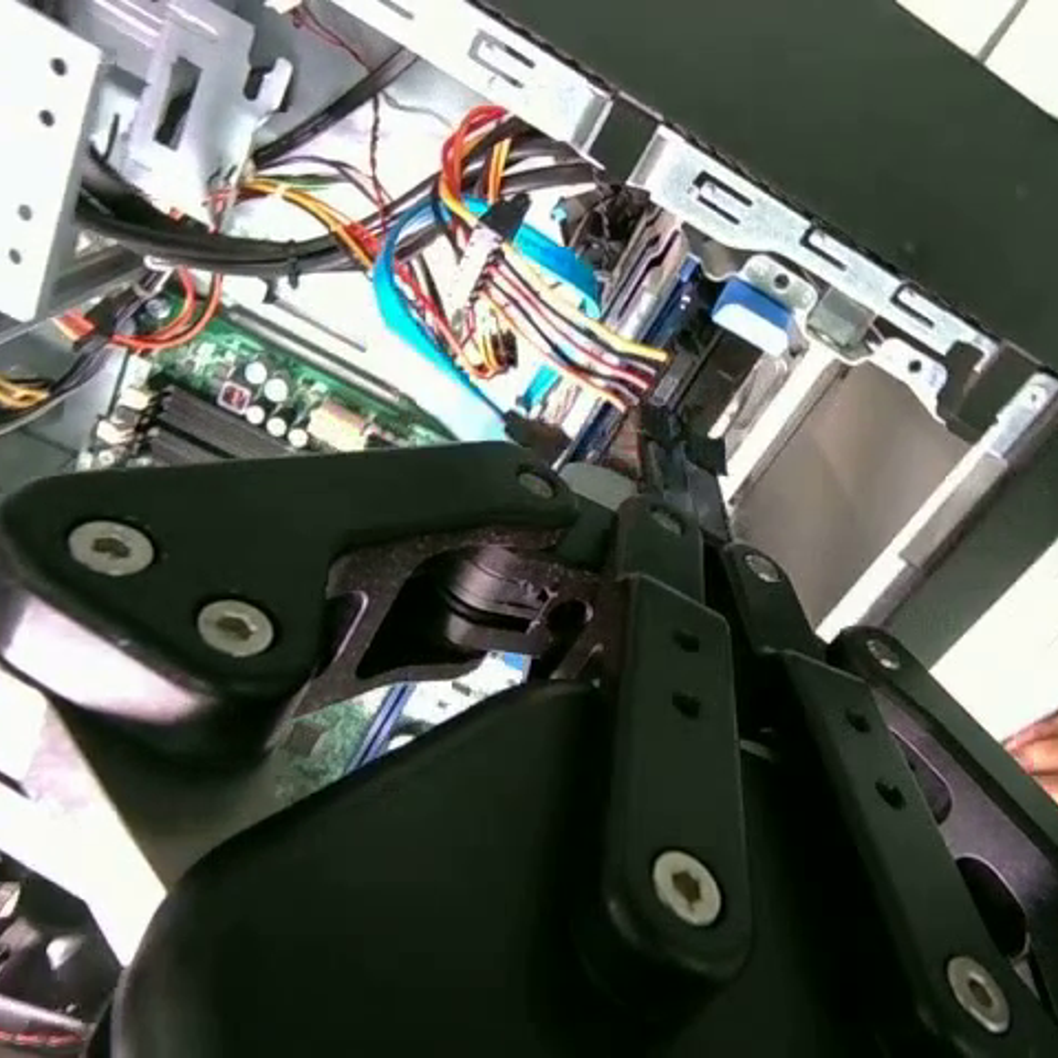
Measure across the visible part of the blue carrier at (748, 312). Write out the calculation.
Actual size: about 1.8 cm
Edge pixels: (719, 294), (792, 339)
Size in pixels = sqrt((792 - 719)^2 + (339 - 294)^2) = 86 px
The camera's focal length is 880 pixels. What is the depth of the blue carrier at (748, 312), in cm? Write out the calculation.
Distance from the camera = focal length * actual size / size in pixels = 880 * 1.8 / 86 = 18.4 cm
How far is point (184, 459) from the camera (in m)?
0.356
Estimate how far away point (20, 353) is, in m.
0.352
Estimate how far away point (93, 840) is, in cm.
6.5
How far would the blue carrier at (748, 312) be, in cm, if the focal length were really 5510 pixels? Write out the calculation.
Distance from the camera = focal length * actual size / size in pixels = 5510 * 1.8 / 86 = 115.3 cm
